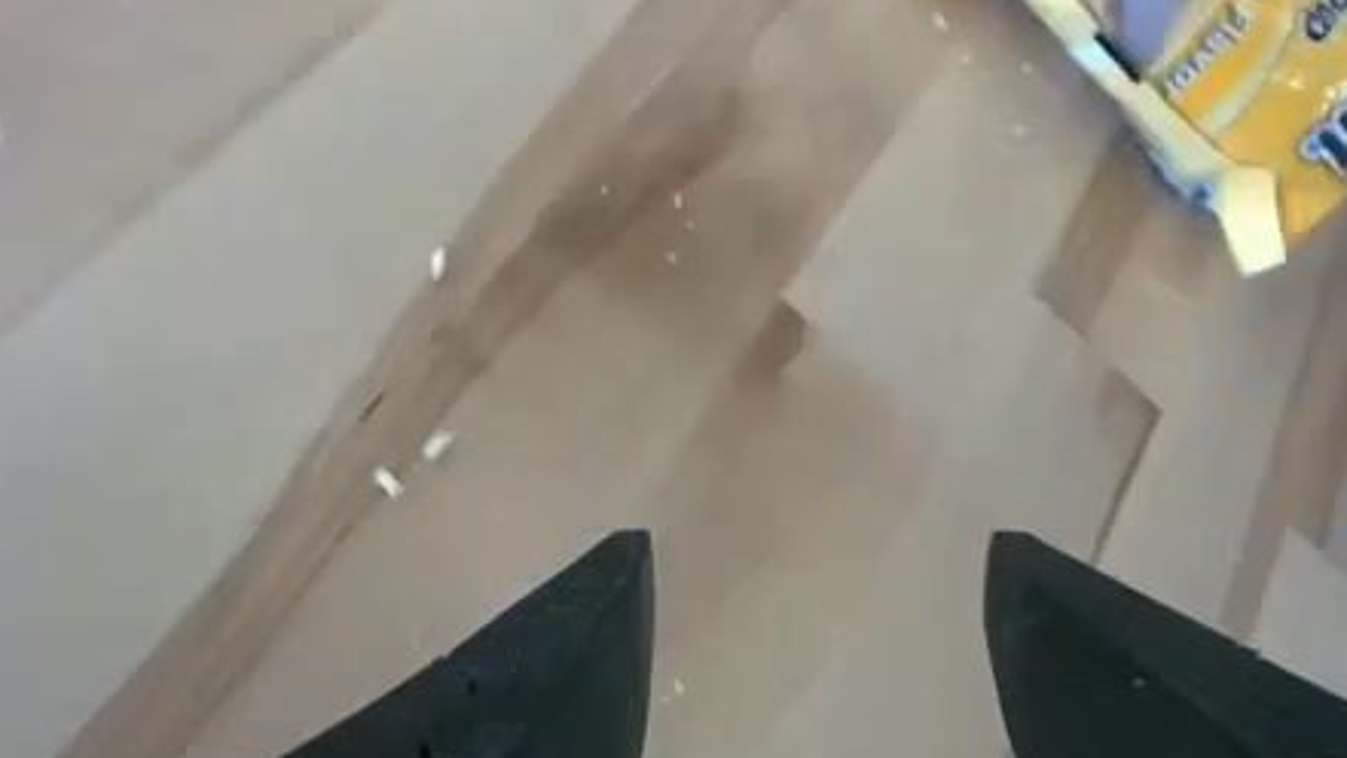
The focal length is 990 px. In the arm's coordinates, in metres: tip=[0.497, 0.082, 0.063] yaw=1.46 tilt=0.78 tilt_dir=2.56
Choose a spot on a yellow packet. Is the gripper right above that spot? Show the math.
Yellow packet: at (1278, 25)
Spot straight below the gripper: (638, 629)
Error right in the image ≈ 0.124 m
Error up in the image ≈ 0.127 m
Image right, in the arm's axes = (cos(yaw), sin(yaw)) = (cos(1.46), sin(1.46)) = (0.111, 0.994)
Image up, in the arm's axes = (-sin(yaw), cos(yaw)) = (-0.994, 0.111)
Move = error right × image right + error up × image up = 0.124 × (0.111, 0.994) + 0.127 × (-0.994, 0.111) = (-0.112, 0.137) m
Goal = tip + move = (0.497, 0.082) + (-0.112, 0.137) = (0.385, 0.219) m
Length of the move = √((-0.112)² + 0.137²) = 0.177 m
Lined up (within 0.02 m)? 0.177 ≥ 0.02, so no
